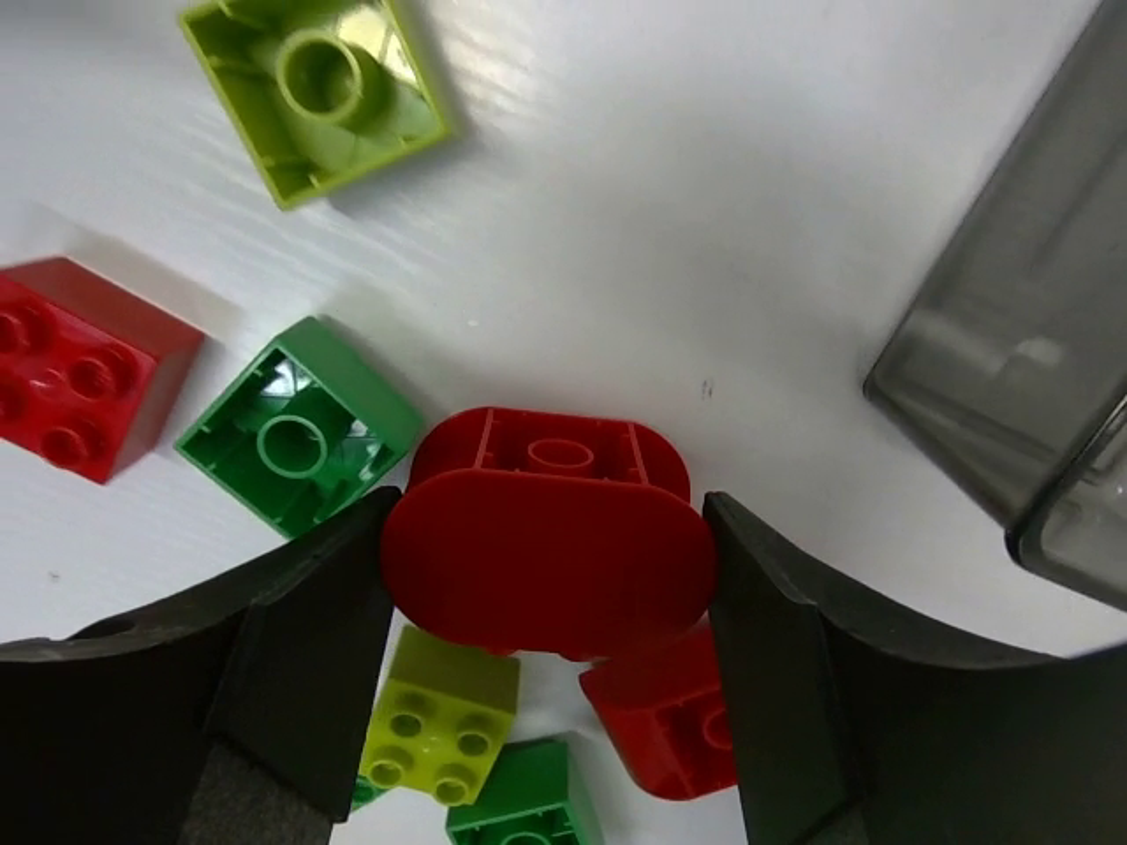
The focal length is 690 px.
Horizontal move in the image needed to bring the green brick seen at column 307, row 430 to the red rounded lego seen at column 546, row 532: right.
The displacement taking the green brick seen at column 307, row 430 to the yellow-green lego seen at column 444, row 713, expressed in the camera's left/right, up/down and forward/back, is 0.02 m to the right, 0.07 m down and 0.02 m forward.
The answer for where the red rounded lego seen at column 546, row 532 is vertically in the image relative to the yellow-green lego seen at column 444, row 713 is up.
